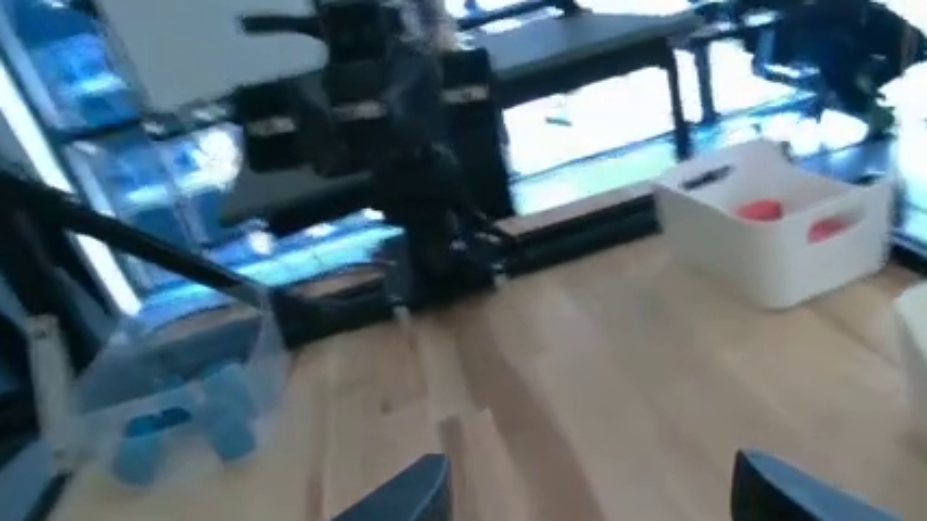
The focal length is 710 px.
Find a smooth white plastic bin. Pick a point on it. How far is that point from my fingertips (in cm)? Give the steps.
Where the fingertips would meet: pixel (603, 479), depth ≈ 10.9 cm
Smooth white plastic bin: pixel (778, 259), depth ≈ 54.9 cm
Ahead = object depth - fingertip depth = 54.9 - 10.9 = 44.0 cm
Right of the fingertips ≈ 17.9 cm
Down from the fingertips ≈ -9.7 cm
Straight-line distance = √(ahead² + right² + down²) = √(44.0² + 17.9² + (-9.7)²) = 48.5 cm
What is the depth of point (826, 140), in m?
3.15
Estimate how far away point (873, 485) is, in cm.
39.7
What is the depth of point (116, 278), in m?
0.70
